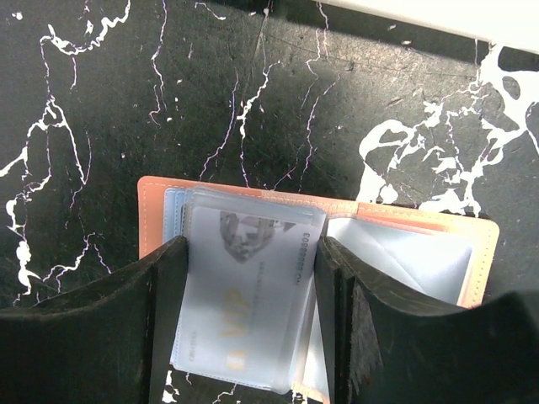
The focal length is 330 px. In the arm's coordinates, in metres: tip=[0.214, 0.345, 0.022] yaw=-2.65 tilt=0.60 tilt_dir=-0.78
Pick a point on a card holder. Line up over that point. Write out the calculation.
Card holder: at (404, 220)
Where the gripper would land: (252, 242)
Error right in the picture ≈ 0.067 m
Error up in the picture ≈ 0.012 m
Picture right, in the arm's axes = (cos(yaw), sin(yaw)) = (cos(-2.65), sin(-2.65)) = (-0.882, -0.472)
Picture up, in the arm's axes = (-sin(yaw), cos(yaw)) = (0.472, -0.882)
Move = error right × picture right + error up × picture up = 0.067 × (-0.882, -0.472) + 0.012 × (0.472, -0.882) = (-0.053, -0.042) m
Goal = tip + move = (0.214, 0.345) + (-0.053, -0.042) = (0.161, 0.303) m
Length of the move = √((-0.053)² + (-0.042)²) = 0.068 m
Lined up to begin with (within 0.02 m)? 0.068 ≥ 0.02, so no
